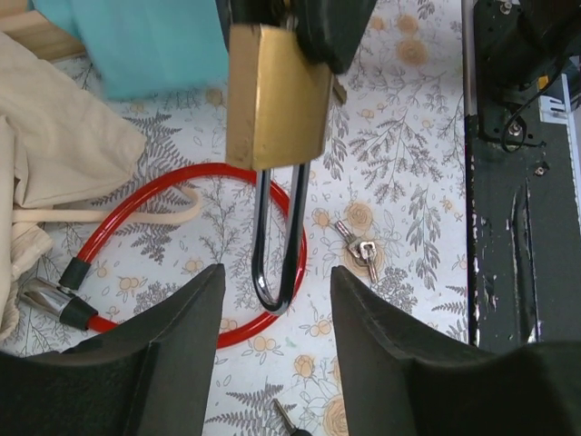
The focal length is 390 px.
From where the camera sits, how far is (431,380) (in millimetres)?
51

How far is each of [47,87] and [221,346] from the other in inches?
11.67

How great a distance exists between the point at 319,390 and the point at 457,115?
33.2cm

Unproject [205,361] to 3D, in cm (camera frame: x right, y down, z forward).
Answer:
(-2.5, 4.3, 11.5)

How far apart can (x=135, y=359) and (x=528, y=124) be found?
1.638 ft

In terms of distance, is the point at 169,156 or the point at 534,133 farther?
the point at 534,133

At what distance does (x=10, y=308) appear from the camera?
0.304 metres

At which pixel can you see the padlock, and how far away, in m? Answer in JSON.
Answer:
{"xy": [276, 95], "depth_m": 0.071}

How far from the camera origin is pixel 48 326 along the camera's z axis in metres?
0.330

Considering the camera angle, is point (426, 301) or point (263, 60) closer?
point (263, 60)

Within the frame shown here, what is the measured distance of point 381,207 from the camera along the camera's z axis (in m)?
0.402

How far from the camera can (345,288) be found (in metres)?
0.116

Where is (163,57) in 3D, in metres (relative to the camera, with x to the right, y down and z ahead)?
(-0.126, -0.159, 0.385)

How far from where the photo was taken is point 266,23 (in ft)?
0.261

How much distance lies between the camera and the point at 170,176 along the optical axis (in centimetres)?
37.2

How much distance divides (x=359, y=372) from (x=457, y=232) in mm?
348

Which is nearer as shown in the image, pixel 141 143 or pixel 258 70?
pixel 258 70

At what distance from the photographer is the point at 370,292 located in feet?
0.375
